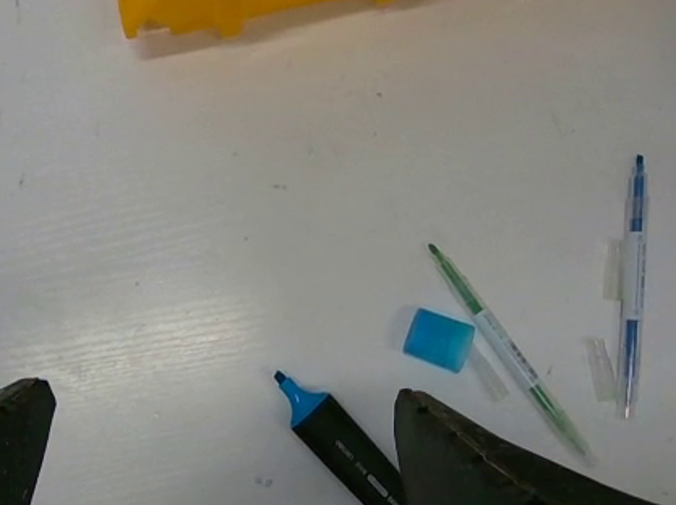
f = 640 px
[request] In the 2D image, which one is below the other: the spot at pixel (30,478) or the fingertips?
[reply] The spot at pixel (30,478)
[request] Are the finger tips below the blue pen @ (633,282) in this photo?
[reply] Yes
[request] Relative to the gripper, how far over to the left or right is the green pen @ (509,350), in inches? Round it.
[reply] Right by 6 inches
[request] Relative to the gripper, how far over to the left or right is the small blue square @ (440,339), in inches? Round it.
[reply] Right by 4 inches
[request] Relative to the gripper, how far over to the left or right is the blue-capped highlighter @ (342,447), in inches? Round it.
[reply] Right by 2 inches
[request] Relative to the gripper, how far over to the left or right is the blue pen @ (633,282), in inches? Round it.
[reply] Right by 9 inches
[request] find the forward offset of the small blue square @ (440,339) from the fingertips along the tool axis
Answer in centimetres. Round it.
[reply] ~13 centimetres
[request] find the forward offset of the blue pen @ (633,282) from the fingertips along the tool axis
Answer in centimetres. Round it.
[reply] ~16 centimetres
